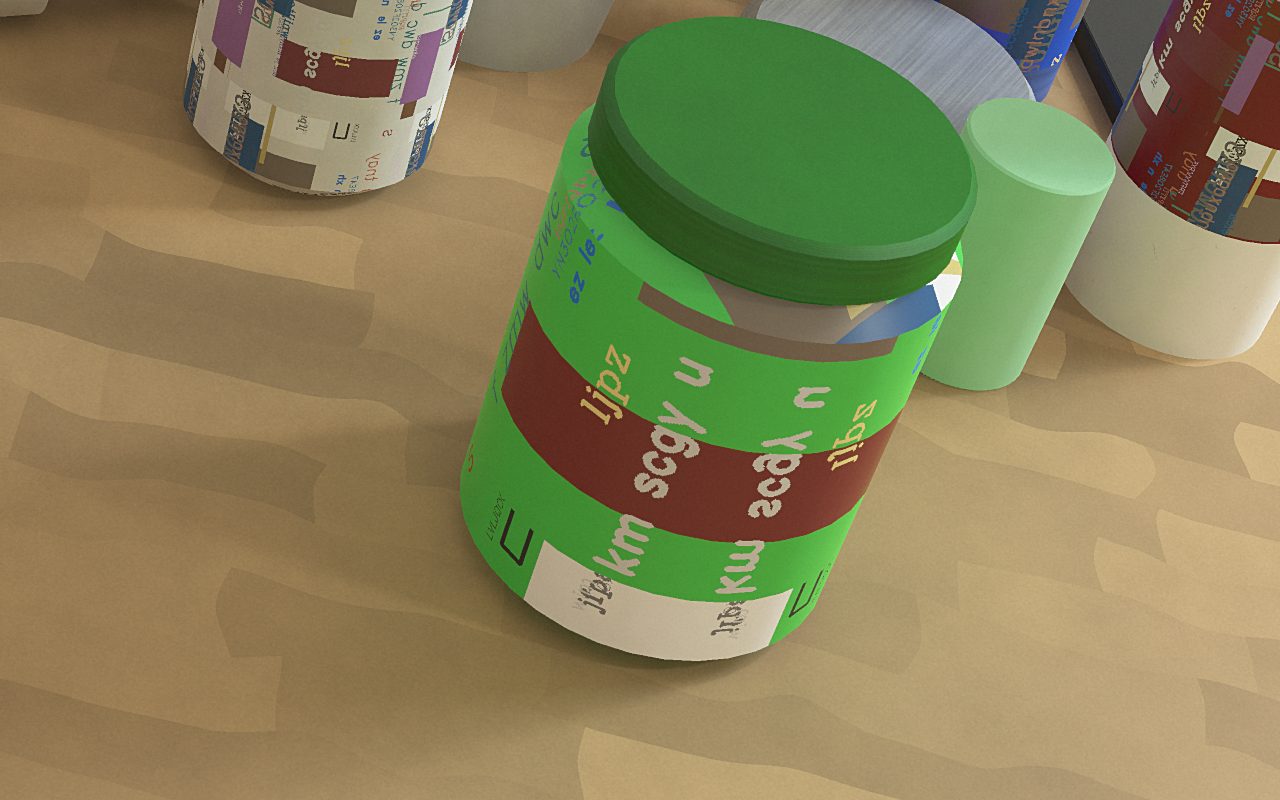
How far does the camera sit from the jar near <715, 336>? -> It's about 20.6 in away.
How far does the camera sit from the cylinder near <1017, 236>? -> It's about 25.8 in away.
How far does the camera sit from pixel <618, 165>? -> It's about 20.7 in away.
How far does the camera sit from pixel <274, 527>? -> It's about 23.0 in away.
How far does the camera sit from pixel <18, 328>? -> It's about 24.0 in away.
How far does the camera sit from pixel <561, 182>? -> It's about 21.4 in away.
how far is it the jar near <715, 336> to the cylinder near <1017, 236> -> 6.1 in or so.
